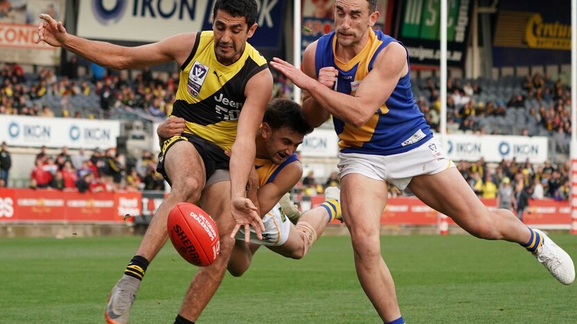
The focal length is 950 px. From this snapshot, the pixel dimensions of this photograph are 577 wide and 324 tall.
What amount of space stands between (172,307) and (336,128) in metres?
3.13

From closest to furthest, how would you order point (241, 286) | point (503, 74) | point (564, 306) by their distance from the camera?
point (564, 306) → point (241, 286) → point (503, 74)

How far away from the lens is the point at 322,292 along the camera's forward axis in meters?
10.8

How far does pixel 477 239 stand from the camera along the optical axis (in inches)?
931

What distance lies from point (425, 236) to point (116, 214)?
849cm

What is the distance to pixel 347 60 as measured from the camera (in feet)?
22.4

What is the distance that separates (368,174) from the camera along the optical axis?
6777 mm

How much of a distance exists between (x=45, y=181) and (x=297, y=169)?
16.3 metres

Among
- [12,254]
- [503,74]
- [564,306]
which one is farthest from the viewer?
[503,74]

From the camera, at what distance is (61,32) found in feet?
22.1

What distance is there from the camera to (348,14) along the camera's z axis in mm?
6586

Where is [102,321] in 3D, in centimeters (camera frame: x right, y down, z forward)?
(-159, 137, 815)

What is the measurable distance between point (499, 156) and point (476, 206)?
83.7ft

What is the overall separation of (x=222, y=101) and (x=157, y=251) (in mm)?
1293

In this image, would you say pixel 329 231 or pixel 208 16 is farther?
pixel 208 16

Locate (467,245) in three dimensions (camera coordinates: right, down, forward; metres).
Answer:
(3.85, 1.81, 20.47)

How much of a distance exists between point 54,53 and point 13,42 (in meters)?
1.54

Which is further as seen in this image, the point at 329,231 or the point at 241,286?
the point at 329,231

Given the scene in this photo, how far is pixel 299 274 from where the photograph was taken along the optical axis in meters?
13.3

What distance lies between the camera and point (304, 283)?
11946mm

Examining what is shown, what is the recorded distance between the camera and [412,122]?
6976 mm

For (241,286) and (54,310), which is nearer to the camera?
(54,310)

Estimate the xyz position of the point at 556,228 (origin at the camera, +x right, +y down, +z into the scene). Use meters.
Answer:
(8.62, 2.14, 30.58)
